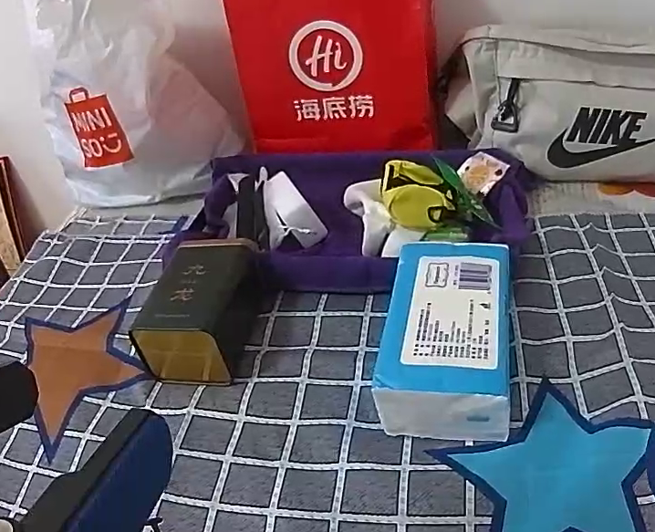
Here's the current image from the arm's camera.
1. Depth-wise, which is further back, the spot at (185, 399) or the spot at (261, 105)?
The spot at (261, 105), it's more distant.
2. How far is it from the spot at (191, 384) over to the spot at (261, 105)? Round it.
Somewhere around 36 cm.
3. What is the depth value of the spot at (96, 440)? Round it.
Around 42 cm.
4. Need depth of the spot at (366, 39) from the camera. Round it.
About 59 cm from the camera.
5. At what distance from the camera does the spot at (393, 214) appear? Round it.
About 51 cm from the camera.
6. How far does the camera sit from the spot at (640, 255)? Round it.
Maybe 49 cm.
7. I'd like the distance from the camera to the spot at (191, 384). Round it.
About 46 cm from the camera.
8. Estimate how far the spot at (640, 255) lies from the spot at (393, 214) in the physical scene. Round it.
I'd say 25 cm.
